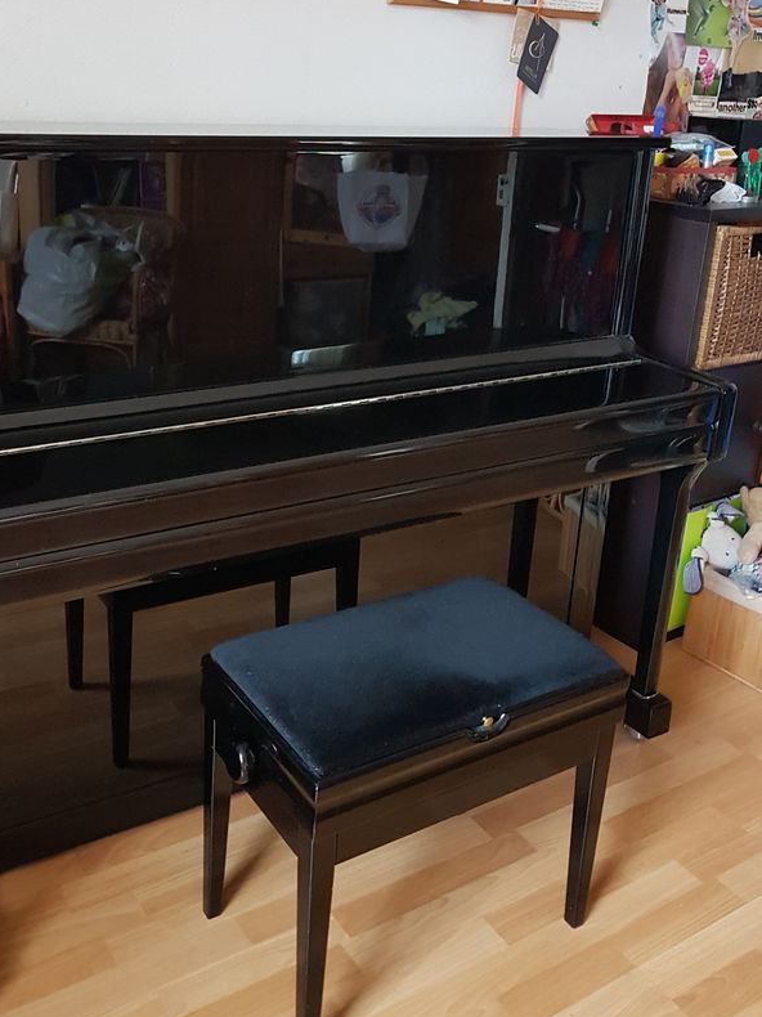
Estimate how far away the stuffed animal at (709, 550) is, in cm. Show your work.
Edge pixels: (732, 506), (688, 597)
Physical size ≈ 25.3 cm
Apparent size = √((732 - 688)² + (597 - 506)²) = 101 px
Focal length ≈ 970 px
Depth = focal length × physical size / apparent size = 970 × 25.3 / 101 = 243.0 cm
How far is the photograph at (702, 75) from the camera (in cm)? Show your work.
Edge pixels: (695, 46), (692, 111)
Physical size ≈ 16.8 cm
Apparent size = √((695 - 692)² + (111 - 46)²) = 65 px
Depth = focal length × physical size / apparent size = 970 × 16.8 / 65 = 250.7 cm
